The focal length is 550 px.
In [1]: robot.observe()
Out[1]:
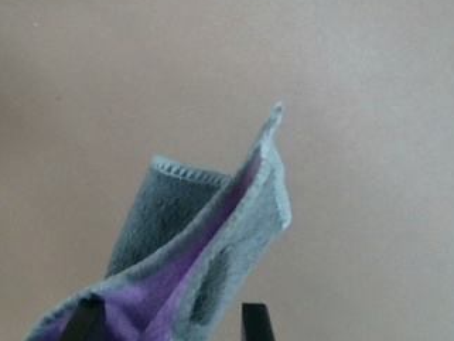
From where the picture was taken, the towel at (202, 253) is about 15 centimeters away.
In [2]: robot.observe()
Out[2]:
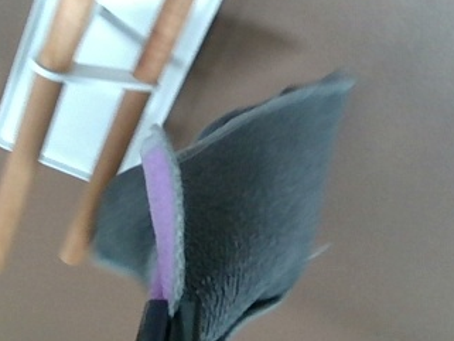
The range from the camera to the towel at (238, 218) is 19 centimeters.
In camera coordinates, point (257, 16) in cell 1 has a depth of 44 centimeters.
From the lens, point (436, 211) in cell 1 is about 55 centimeters away.
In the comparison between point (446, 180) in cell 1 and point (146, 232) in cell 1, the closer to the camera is point (146, 232) in cell 1.
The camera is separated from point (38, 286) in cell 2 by 46 centimeters.
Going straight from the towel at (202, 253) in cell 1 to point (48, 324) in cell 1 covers 5 centimeters.
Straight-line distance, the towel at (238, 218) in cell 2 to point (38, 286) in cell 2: 32 centimeters.
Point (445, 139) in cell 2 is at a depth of 41 centimeters.
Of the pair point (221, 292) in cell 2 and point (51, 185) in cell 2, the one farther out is point (51, 185) in cell 2.
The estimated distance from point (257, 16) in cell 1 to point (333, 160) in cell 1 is 15 centimeters.
